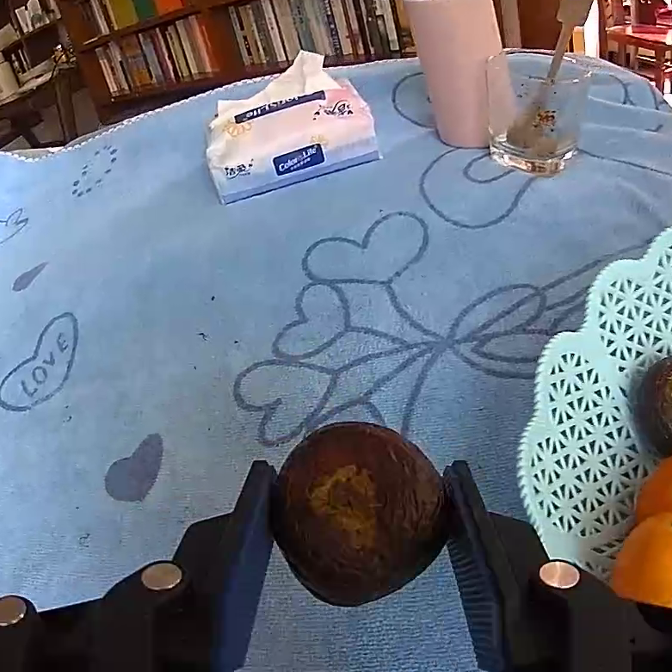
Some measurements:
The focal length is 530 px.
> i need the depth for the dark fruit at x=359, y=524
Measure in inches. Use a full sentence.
The z-distance from the camera to the dark fruit at x=359, y=524 is 4.0 in.
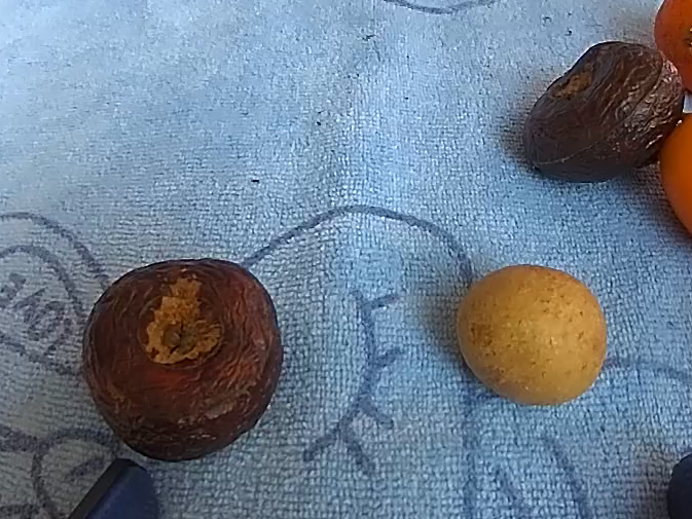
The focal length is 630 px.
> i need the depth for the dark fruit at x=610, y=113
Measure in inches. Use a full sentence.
The z-distance from the camera to the dark fruit at x=610, y=113 is 5.3 in.
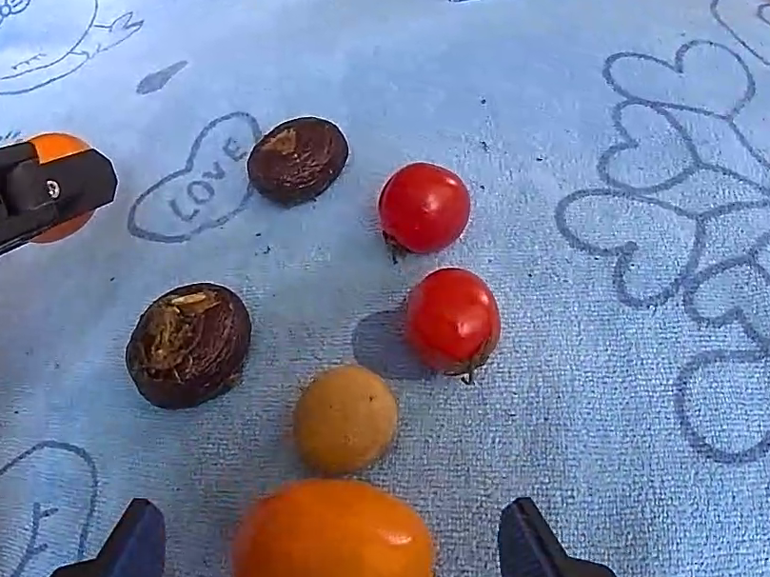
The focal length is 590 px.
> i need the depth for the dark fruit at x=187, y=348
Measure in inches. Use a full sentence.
The z-distance from the camera to the dark fruit at x=187, y=348 is 6.5 in.
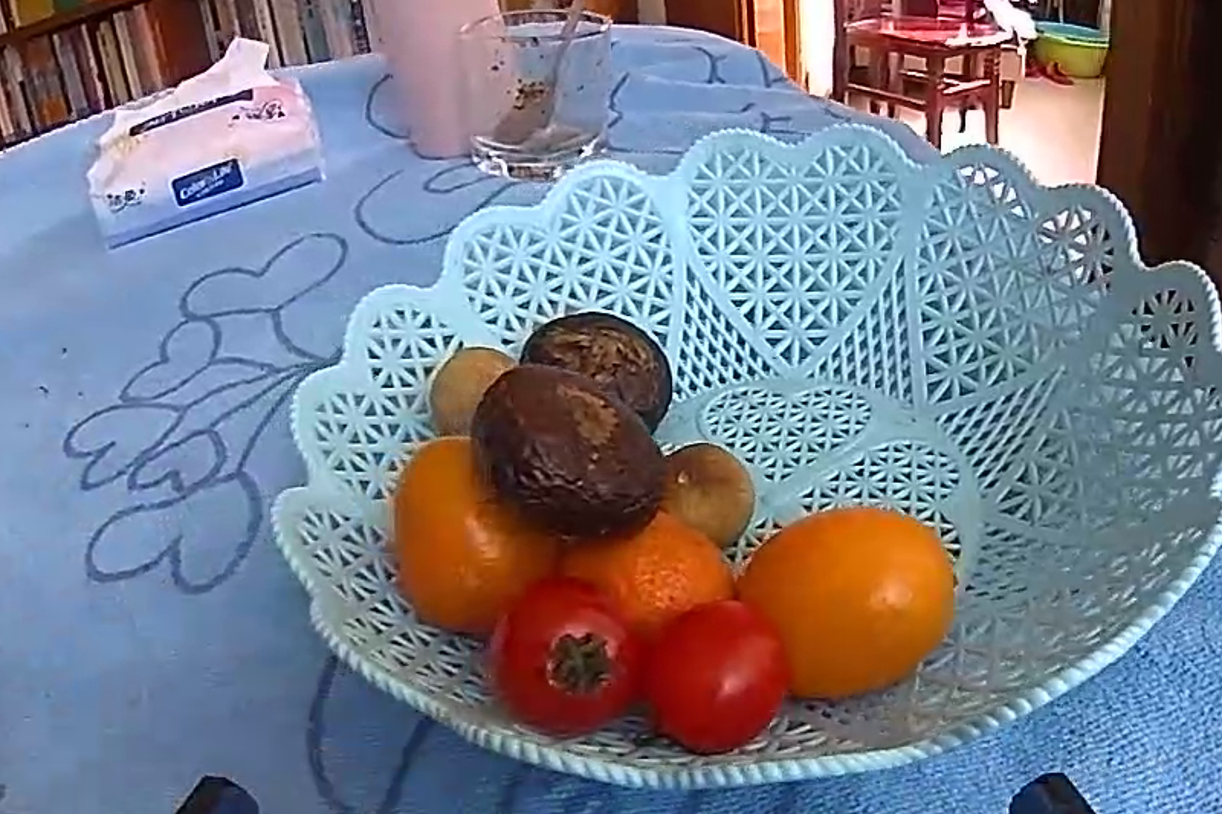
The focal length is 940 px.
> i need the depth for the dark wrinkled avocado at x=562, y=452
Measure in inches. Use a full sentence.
The z-distance from the camera to the dark wrinkled avocado at x=562, y=452 is 6.4 in.
